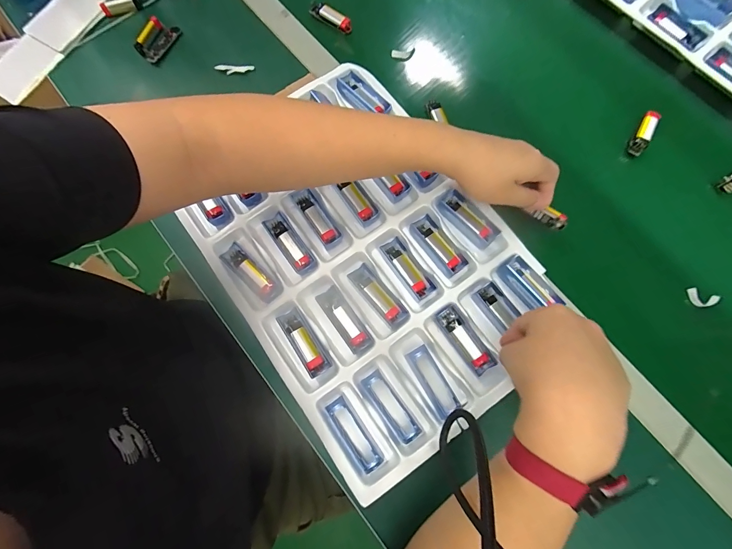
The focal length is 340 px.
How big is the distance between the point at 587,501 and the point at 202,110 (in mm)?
392

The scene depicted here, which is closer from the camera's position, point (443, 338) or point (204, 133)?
point (204, 133)

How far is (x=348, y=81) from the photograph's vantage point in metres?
0.468

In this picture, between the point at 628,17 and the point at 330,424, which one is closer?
the point at 330,424

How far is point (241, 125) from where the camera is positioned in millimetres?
286

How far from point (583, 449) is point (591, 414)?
0.071ft

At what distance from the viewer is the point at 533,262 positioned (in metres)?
0.407

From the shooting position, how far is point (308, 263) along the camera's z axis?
0.408 m

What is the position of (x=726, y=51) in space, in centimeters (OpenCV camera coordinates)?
(50.1, -31.0, 47.9)

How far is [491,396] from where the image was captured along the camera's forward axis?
36.8 cm

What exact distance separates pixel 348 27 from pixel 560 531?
0.637 m

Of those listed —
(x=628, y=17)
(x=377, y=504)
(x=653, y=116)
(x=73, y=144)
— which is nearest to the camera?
(x=73, y=144)

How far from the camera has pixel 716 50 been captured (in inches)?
18.84

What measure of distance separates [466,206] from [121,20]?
0.588 metres

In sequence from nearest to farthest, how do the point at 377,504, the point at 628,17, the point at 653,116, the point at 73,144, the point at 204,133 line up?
the point at 73,144 → the point at 204,133 → the point at 377,504 → the point at 653,116 → the point at 628,17

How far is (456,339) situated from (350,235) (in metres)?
0.173

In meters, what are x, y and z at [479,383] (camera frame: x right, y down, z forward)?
(0.123, 0.118, 0.373)

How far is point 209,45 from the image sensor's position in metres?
0.538

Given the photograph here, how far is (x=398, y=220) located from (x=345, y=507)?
0.454m

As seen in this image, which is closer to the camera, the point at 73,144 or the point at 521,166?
the point at 73,144

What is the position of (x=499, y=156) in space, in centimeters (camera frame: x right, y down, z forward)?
(13.2, -11.7, 34.0)

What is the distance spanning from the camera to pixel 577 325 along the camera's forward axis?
27.0 cm

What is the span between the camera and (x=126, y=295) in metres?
0.299
